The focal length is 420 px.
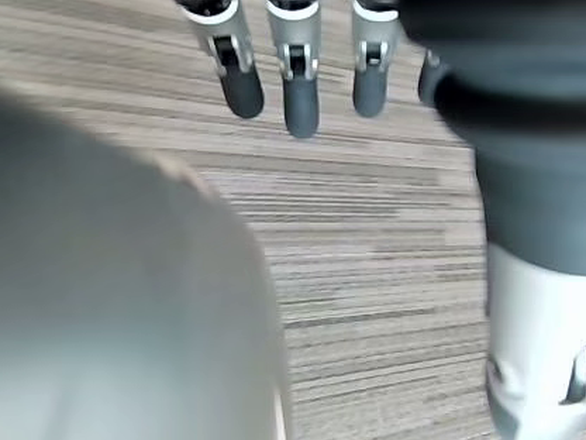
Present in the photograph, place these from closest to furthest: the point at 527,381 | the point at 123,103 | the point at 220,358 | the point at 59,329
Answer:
the point at 527,381 → the point at 59,329 → the point at 220,358 → the point at 123,103

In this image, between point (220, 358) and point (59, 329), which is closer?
point (59, 329)

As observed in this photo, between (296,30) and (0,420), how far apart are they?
0.135 meters

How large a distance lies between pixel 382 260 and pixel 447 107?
0.631m

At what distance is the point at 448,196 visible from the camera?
28.98 inches

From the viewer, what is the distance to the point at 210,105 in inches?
24.37

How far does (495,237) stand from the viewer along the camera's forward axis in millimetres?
68

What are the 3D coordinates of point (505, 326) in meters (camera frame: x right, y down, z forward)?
(0.045, 0.023, 0.086)

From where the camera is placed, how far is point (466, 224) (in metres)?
0.740

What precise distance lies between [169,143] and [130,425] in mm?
511

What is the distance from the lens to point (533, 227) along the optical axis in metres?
0.058

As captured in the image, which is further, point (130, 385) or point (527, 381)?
point (130, 385)

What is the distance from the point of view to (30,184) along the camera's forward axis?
140 mm

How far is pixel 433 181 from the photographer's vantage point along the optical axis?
2.390 ft

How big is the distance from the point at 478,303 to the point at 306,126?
65.0 cm

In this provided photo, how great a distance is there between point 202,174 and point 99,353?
0.492m

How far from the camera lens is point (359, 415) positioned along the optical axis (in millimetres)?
626

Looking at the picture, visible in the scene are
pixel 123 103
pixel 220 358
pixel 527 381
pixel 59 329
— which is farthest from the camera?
pixel 123 103

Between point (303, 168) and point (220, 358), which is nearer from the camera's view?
point (220, 358)

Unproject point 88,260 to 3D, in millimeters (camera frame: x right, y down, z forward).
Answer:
(-60, 12, 137)

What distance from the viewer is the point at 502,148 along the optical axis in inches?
2.08

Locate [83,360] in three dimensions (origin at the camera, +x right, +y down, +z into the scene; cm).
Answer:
(-5.5, 3.7, 12.2)

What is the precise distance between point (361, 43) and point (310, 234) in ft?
1.642
